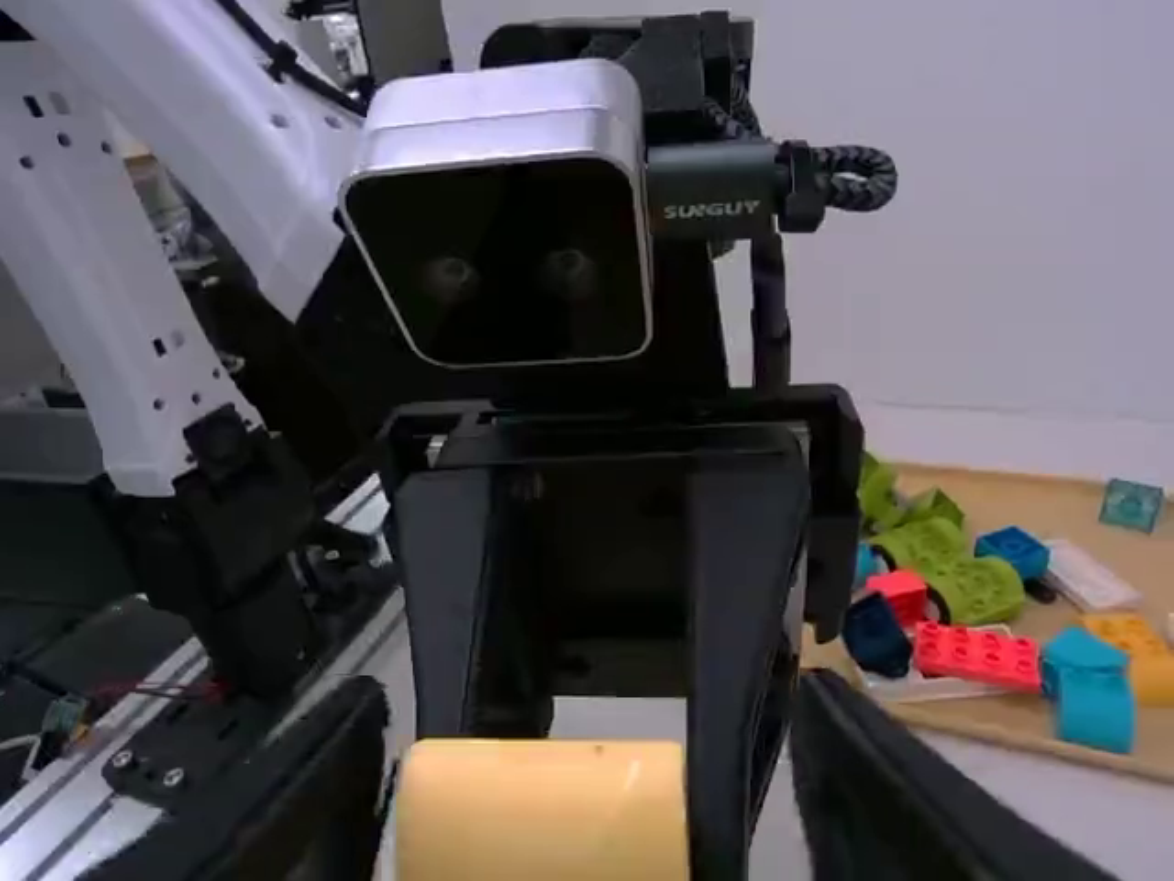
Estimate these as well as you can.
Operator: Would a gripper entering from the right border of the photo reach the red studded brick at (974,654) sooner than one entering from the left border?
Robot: yes
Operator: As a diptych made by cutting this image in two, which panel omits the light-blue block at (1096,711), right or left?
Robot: left
